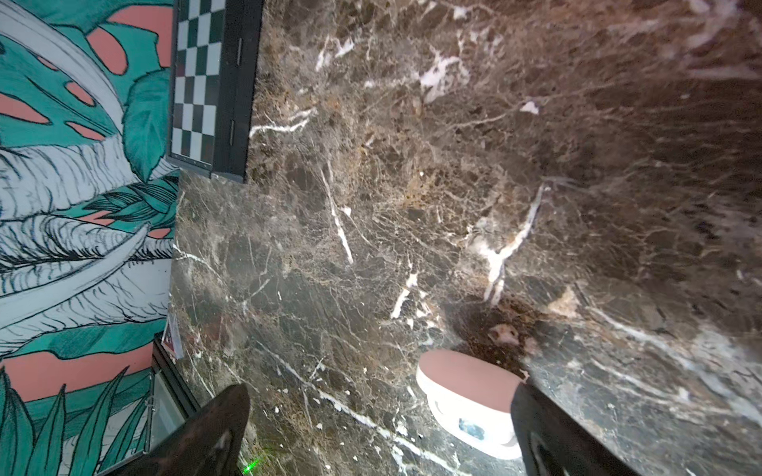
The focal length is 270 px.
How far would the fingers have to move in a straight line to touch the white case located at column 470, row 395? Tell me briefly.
Looks like 5.4 cm.
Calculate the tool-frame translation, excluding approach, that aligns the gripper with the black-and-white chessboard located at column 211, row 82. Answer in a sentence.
It's 16.8 cm to the left and 10.6 cm up.
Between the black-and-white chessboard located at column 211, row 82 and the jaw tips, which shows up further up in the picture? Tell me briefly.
The black-and-white chessboard located at column 211, row 82 is further up in the picture.
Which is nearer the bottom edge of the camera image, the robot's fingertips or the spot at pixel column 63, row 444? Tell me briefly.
The spot at pixel column 63, row 444 is nearer the bottom of the camera image than the robot's fingertips.
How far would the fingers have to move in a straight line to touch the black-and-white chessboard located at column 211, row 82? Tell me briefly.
Looks like 32.6 cm.
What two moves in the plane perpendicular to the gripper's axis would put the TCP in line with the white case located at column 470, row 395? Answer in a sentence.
In the gripper's frame, pointing the fingers straight at the white case located at column 470, row 395 calls for a shift of 4.4 cm to the right and 2.5 cm down.
